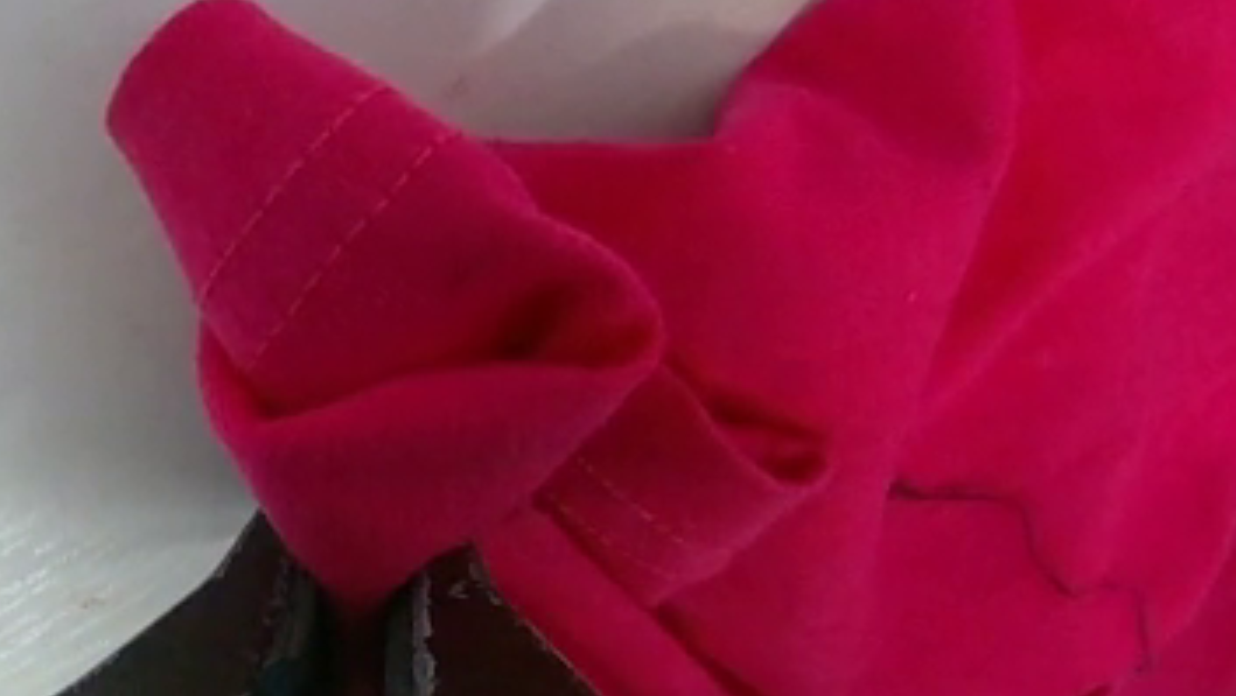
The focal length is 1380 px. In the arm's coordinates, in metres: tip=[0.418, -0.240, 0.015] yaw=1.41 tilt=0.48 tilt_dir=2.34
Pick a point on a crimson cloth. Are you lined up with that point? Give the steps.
Crimson cloth: at (1045, 403)
Going straight down, the gripper lands at: (368, 489)
Offset right in the picture ≈ 0.085 m
Offset up in the picture ≈ 0.000 m
Picture right, in the arm's axes = (cos(yaw), sin(yaw)) = (cos(1.41), sin(1.41)) = (0.160, 0.987)
Picture up, in the arm's axes = (-sin(yaw), cos(yaw)) = (-0.987, 0.160)
Move = offset right * picture right + offset up * picture up = 0.085 * (0.160, 0.987) + 0.000 * (-0.987, 0.160) = (0.014, 0.084) m
New position = tip + move = (0.418, -0.240) + (0.014, 0.084) = (0.432, -0.156) m
Length of the move = sqrt(0.014^2 + 0.084^2) = 0.085 m
Lined up (within 0.02 m)? 0.085 >= 0.02, so no
